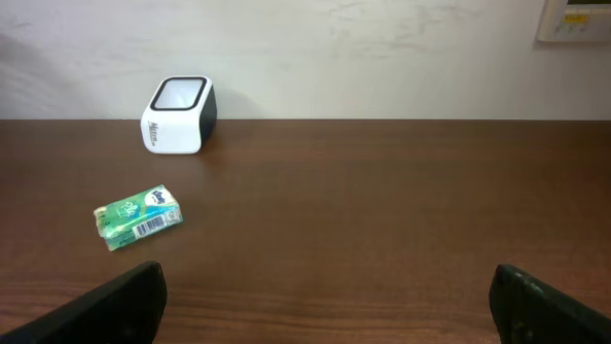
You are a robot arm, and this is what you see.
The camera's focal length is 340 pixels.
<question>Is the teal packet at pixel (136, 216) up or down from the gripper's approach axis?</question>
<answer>Shift down.</answer>
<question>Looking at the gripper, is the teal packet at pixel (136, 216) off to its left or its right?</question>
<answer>Left, judging by the image.</answer>
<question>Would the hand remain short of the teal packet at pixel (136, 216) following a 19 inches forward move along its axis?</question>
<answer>no</answer>
